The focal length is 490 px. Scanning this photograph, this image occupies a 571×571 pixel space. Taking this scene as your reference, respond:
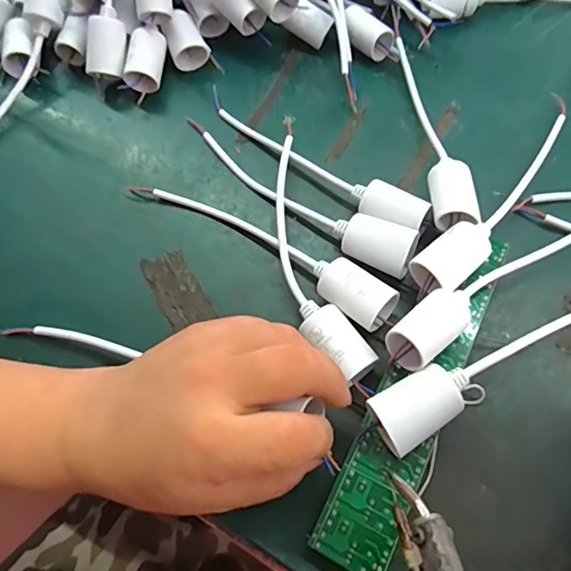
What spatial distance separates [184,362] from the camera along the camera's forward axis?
0.775ft

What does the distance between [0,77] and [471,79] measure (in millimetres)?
399

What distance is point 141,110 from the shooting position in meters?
0.405

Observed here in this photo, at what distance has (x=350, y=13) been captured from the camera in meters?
0.386

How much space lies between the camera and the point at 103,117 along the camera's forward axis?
15.76 inches

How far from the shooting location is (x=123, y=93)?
0.407 m

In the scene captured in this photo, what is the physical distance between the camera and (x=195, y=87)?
1.329 feet

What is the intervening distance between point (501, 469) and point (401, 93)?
28.1 cm

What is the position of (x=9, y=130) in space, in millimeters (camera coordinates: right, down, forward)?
(-221, -126, 409)

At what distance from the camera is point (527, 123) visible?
0.356 metres

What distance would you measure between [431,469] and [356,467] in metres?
0.043

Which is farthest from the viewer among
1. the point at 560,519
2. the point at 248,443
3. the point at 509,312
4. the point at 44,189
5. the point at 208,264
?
the point at 44,189

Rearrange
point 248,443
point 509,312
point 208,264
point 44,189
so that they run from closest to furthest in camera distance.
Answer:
point 248,443
point 509,312
point 208,264
point 44,189

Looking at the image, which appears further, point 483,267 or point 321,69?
point 321,69

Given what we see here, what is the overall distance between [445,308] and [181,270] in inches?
6.81

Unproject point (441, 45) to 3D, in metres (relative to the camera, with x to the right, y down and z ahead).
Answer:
(0.133, -0.205, 0.395)

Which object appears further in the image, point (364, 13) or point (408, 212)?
point (364, 13)

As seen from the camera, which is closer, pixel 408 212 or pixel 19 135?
pixel 408 212

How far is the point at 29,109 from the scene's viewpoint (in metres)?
0.417

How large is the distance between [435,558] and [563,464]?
124 millimetres

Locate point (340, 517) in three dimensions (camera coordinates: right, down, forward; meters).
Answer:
(0.029, 0.116, 0.258)

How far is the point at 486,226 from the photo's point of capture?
0.970 feet
